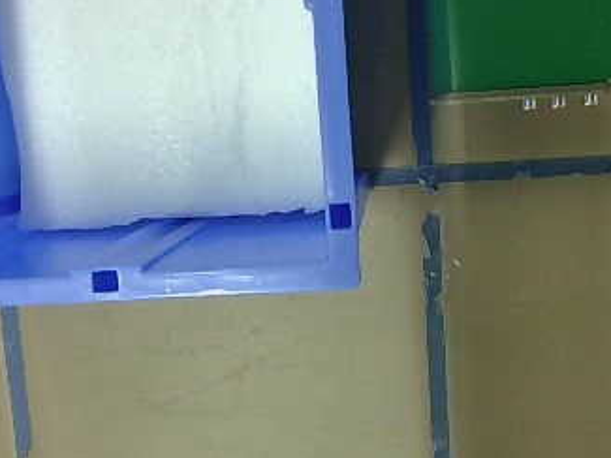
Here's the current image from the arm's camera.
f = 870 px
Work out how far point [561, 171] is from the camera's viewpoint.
46.1 centimetres.
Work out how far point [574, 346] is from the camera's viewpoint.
47.5 centimetres.
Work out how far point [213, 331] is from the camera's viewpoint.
49.6 centimetres.
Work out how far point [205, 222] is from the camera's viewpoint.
44.5 centimetres.
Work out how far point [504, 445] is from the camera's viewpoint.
48.9 centimetres.
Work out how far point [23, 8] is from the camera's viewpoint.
43.8 centimetres.
